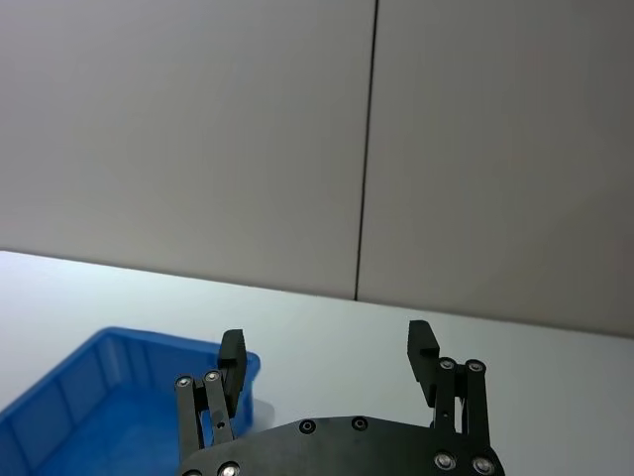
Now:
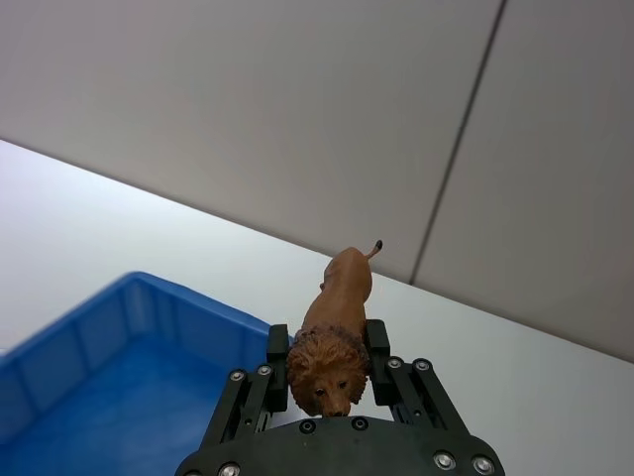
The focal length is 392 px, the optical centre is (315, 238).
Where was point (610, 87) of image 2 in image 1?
[459, 117]
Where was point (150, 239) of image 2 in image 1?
[113, 305]
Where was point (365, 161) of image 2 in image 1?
[293, 203]
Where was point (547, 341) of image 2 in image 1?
[472, 324]
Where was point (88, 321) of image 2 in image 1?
[69, 377]
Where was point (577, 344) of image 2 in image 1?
[496, 322]
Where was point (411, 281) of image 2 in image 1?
[355, 297]
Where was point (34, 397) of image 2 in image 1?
[26, 454]
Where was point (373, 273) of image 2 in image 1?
[320, 296]
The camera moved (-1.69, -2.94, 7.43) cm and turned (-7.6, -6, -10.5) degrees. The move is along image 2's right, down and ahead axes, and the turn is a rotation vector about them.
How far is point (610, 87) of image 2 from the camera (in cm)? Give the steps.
Same point in image 1: (459, 117)
Lens distortion: small
Without the rotation = (459, 117) rotated by (7.6, 6, 10.5) degrees = (543, 86)
Disparity in x = 543 − 610 = -67 px
Pixels from centre = 543 − 315 = 228 px
Depth = (focal length × move right − pixels from centre × move ahead) / disparity = (392 × (-1.69) − 228 × 7.43) / (-67) = (-662.48 − 1694.04) / (-67) = -2356.52 / (-67) = 35.2 cm
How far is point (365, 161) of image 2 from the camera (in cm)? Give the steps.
Same point in image 1: (293, 203)
Lens distortion: small
Without the rotation = (293, 203) rotated by (7.6, 6, 10.5) degrees = (346, 150)
Disparity in x = 346 − 365 = -19 px
Pixels from centre = 346 − 315 = 31 px
Depth = (focal length × move right − pixels from centre × move ahead) / disparity = (392 × (-1.69) − 31 × 7.43) / (-19) = (-662.48 − 230.33) / (-19) = -892.81 / (-19) = 47.0 cm
